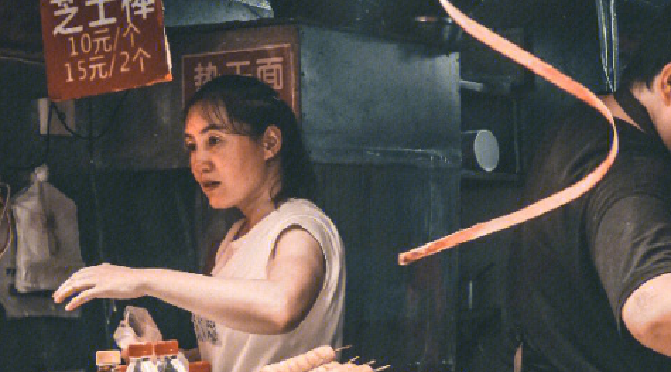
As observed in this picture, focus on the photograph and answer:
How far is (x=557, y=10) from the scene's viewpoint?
413 centimetres

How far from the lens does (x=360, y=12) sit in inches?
188

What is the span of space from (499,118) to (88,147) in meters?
2.07

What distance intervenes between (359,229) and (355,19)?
913 mm

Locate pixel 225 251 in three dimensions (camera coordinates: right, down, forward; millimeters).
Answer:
(-471, 286, 4872)

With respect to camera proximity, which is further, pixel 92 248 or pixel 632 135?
pixel 92 248

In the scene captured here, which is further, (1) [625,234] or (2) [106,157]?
(2) [106,157]

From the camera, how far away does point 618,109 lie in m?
3.99

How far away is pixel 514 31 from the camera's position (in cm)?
422

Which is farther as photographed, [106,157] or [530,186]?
[106,157]

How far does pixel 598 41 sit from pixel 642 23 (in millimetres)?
176

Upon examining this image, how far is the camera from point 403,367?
181 inches

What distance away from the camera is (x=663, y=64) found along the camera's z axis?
393 centimetres

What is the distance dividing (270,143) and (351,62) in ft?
1.62

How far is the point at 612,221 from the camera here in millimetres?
3959

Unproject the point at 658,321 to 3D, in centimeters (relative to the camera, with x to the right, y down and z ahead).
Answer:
(115, 48, 374)

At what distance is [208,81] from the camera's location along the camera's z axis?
4.97m

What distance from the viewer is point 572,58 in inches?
161

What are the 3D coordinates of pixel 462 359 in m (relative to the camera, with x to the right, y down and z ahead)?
(0.53, 0.72, 4.49)

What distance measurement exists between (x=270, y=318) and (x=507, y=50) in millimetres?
1497

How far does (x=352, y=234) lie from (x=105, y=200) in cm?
129
